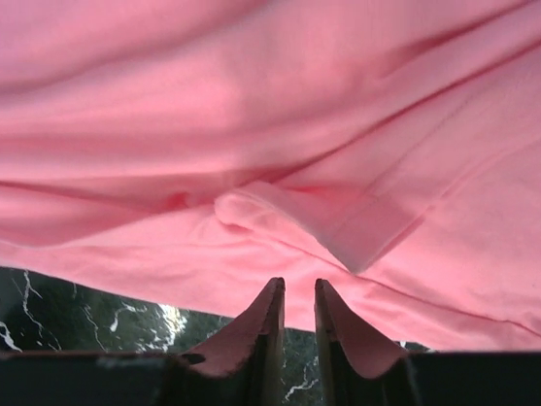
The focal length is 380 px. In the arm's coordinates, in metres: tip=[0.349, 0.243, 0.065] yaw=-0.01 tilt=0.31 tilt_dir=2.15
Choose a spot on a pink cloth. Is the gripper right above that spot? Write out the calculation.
Pink cloth: at (402, 151)
Spot straight below the gripper: (313, 229)
Offset right in the image ~ 0.036 m
Offset up in the image ~ 0.042 m
Image right, in the arm's axes = (cos(yaw), sin(yaw)) = (cos(-0.01), sin(-0.01)) = (1.000, -0.010)
Image up, in the arm's axes = (-sin(yaw), cos(yaw)) = (0.010, 1.000)
Move = offset right * image right + offset up * image up = 0.036 * (1.000, -0.010) + 0.042 * (0.010, 1.000) = (0.036, 0.042) m
Goal = tip + move = (0.349, 0.243) + (0.036, 0.042) = (0.385, 0.285) m
Distance to move = sqrt(0.036**2 + 0.042**2) = 0.055 m
Lined up (within 0.02 m)? 0.055 >= 0.02, so no
